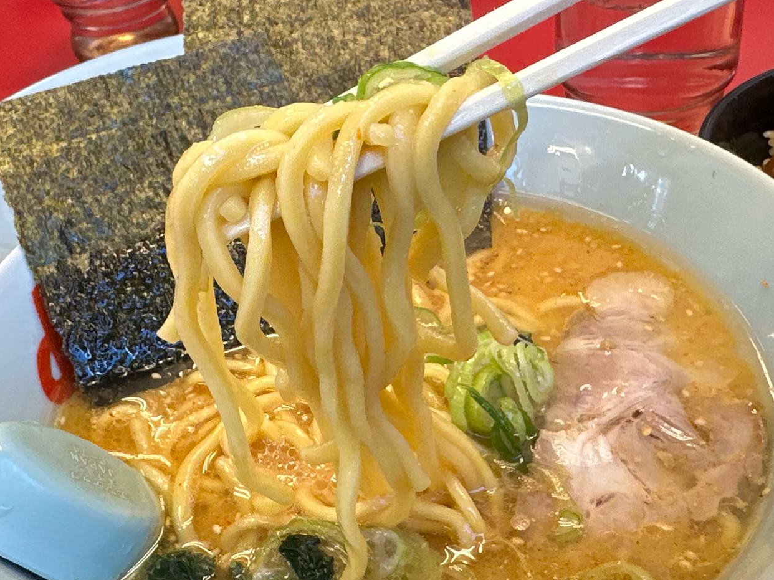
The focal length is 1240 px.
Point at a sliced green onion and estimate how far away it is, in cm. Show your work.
Pixel: (511, 99)
Opposite edges: (496, 60), (510, 163)
Apparent size = √((510 − 496)² + (163 − 60)²) = 104 px
Real size ≈ 2.1 cm
Depth = focal length × real size ÷ apparent size = 1240 × 2.1 ÷ 104 = 25.0 cm
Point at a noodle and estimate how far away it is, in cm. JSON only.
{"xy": [334, 301], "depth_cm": 26.7}
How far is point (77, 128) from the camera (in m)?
0.356
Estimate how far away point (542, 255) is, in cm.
38.6
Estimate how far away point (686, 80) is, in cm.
42.5
